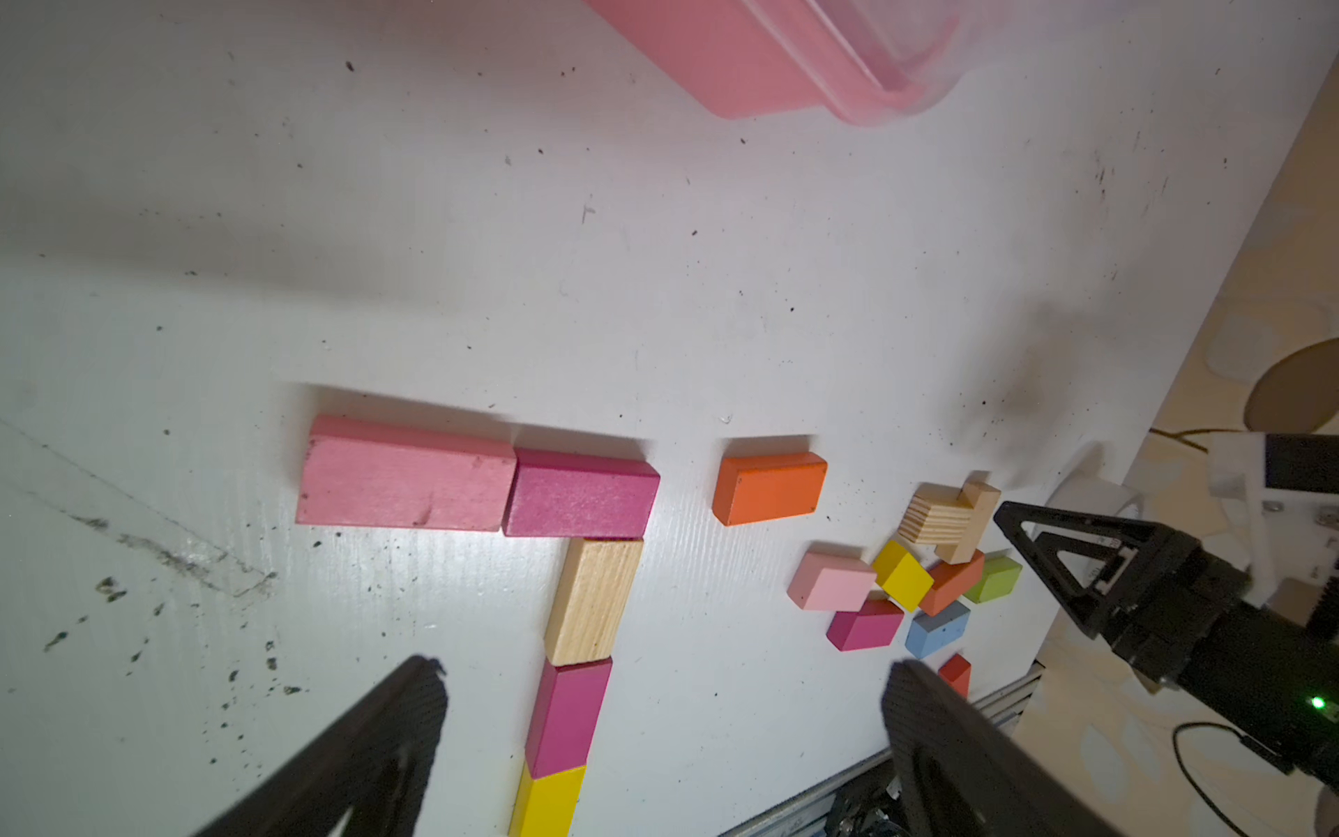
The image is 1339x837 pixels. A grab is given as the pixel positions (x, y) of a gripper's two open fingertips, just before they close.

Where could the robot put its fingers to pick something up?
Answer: [[813, 613], [845, 539]]

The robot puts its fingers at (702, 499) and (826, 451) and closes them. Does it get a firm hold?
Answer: Yes

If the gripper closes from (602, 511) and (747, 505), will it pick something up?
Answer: No

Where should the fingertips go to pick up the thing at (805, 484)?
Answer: [[756, 528], [780, 435]]

